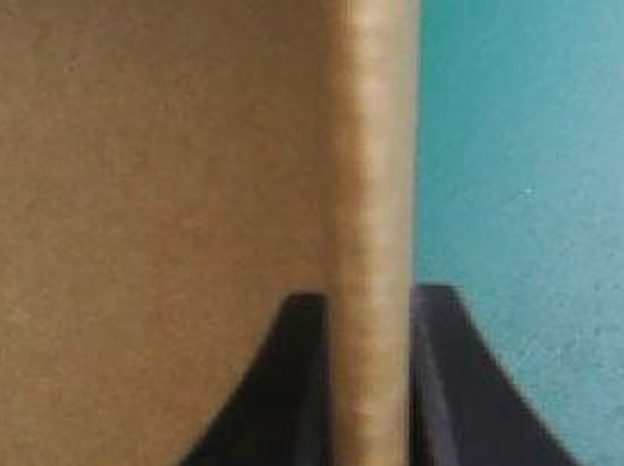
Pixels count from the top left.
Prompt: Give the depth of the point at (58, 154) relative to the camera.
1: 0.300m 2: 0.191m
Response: 2

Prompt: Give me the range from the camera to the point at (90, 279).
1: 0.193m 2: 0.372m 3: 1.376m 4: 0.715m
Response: 1

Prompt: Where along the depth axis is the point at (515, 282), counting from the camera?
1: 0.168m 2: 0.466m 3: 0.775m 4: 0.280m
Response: 2

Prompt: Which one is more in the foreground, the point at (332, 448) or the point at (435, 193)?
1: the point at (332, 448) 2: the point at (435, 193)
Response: 1

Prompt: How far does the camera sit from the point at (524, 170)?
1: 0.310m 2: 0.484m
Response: 2

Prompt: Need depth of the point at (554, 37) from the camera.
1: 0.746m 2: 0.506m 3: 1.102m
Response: 2

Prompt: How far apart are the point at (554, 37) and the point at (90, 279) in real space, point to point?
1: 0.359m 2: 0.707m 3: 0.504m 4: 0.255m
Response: 1

